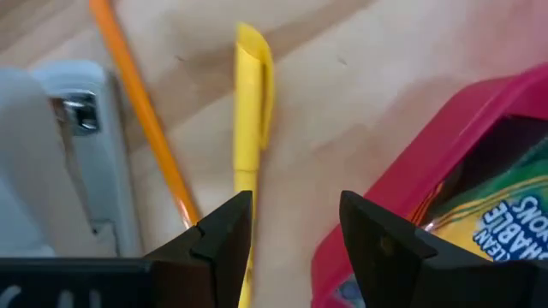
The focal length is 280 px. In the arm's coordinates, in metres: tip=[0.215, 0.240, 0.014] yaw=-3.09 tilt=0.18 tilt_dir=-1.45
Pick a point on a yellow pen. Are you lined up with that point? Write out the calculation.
Yellow pen: at (251, 128)
Spot straight below the gripper: (297, 187)
Error right in the picture ≈ -0.022 m
Error up in the picture ≈ 0.028 m
Picture right, in the arm's axes = (cos(yaw), sin(yaw)) = (cos(-3.09), sin(-3.09)) = (-0.999, -0.052)
Picture up, in the arm's axes = (-sin(yaw), cos(yaw)) = (0.052, -0.999)
Move = error right × picture right + error up × picture up = -0.022 × (-0.999, -0.052) + 0.028 × (0.052, -0.999) = (0.023, -0.027) m
New position = tip + move = (0.215, 0.240) + (0.023, -0.027) = (0.238, 0.213) m
Length of the move = √(0.023² + (-0.027)²) = 0.035 m
Lined up (within 0.02 m)? 0.035 ≥ 0.02, so no
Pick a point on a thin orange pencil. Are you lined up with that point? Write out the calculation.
Thin orange pencil: at (145, 111)
Spot straight below the gripper: (297, 187)
Error right in the picture ≈ -0.070 m
Error up in the picture ≈ 0.036 m
Picture right, in the arm's axes = (cos(yaw), sin(yaw)) = (cos(-3.09), sin(-3.09)) = (-0.999, -0.052)
Picture up, in the arm's axes = (-sin(yaw), cos(yaw)) = (0.052, -0.999)
Move = error right × picture right + error up × picture up = -0.070 × (-0.999, -0.052) + 0.036 × (0.052, -0.999) = (0.072, -0.032) m
New position = tip + move = (0.215, 0.240) + (0.072, -0.032) = (0.287, 0.208) m
Length of the move = √(0.072² + (-0.032)²) = 0.079 m
Lined up (within 0.02 m)? 0.079 ≥ 0.02, so no
